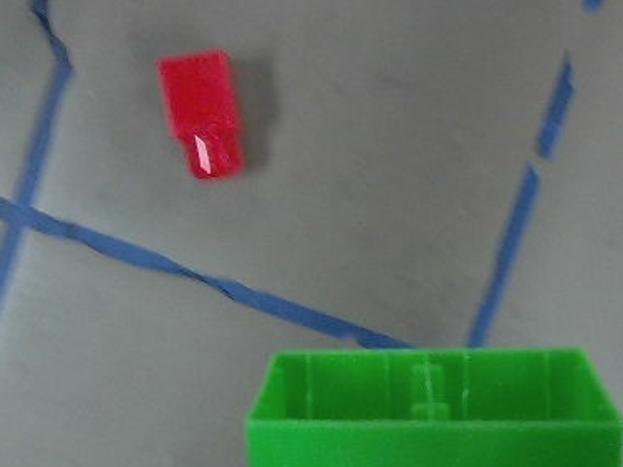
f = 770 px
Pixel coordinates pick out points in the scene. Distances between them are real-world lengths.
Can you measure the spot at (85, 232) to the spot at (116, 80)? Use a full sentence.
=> Going straight from the spot at (85, 232) to the spot at (116, 80) covers 7.7 centimetres.
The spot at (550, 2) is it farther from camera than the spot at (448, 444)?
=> Yes.
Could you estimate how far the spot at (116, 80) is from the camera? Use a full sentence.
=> The spot at (116, 80) appears at a camera distance of 38.8 centimetres.
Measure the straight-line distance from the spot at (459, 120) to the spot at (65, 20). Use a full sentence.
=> The spot at (65, 20) lies at a distance from the spot at (459, 120) of about 20.1 centimetres.
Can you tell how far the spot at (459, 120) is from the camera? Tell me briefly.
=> The depth of the spot at (459, 120) is 38.3 centimetres.
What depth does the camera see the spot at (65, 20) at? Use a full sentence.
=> The distance from the camera to the spot at (65, 20) is 38.6 centimetres.
